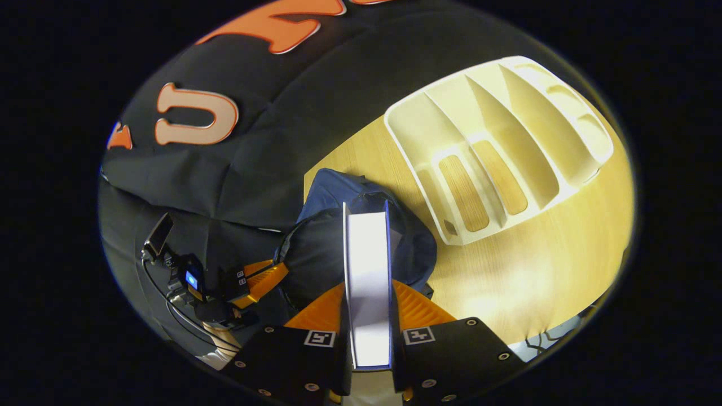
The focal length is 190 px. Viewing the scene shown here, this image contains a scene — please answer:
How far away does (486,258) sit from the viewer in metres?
0.27

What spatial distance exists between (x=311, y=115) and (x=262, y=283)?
47.6 cm

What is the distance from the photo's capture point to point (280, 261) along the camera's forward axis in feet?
0.75

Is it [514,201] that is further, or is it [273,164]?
[273,164]

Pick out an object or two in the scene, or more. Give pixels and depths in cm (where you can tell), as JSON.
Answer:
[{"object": "table", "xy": [536, 270]}, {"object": "white bookshelf", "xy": [507, 141], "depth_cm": 25.7}, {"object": "schoolbag", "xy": [339, 197], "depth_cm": 42.4}, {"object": "book", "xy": [368, 264], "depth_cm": 11.7}]

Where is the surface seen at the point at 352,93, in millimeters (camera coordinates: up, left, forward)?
(342, 25, 391)

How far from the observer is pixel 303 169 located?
733 mm

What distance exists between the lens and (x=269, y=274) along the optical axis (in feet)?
0.67

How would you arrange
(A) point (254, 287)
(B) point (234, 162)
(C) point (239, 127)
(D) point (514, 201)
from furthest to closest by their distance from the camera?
(B) point (234, 162)
(C) point (239, 127)
(D) point (514, 201)
(A) point (254, 287)

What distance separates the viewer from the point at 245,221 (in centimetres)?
66.2

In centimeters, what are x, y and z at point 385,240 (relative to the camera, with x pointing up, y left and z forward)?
(-2.5, -1.6, 11.9)

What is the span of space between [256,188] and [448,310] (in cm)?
81.6

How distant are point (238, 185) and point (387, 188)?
58.5 centimetres

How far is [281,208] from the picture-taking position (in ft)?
2.67

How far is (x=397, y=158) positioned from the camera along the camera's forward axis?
0.46 m

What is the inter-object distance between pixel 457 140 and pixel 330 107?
34.1 cm

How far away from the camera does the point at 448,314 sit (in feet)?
0.26
